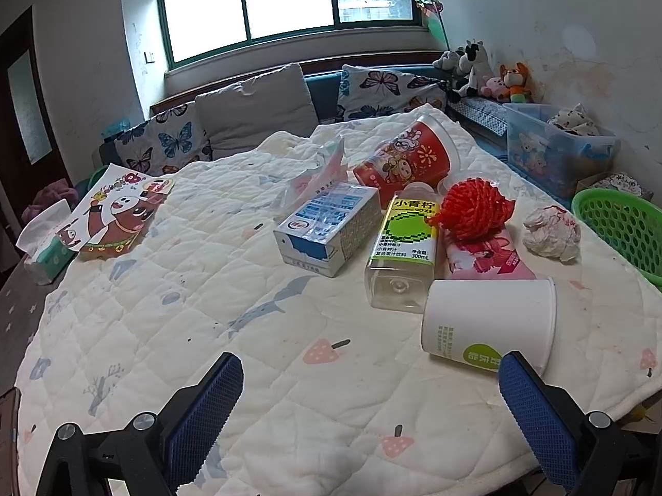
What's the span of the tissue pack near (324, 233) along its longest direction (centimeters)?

approximately 11.5 centimeters

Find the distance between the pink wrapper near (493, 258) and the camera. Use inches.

approximately 10.0 inches

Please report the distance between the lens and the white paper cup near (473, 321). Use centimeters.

approximately 18.2 centimeters

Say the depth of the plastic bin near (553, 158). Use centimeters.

approximately 92.6 centimeters

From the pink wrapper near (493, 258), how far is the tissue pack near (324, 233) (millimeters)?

approximately 151 millimeters

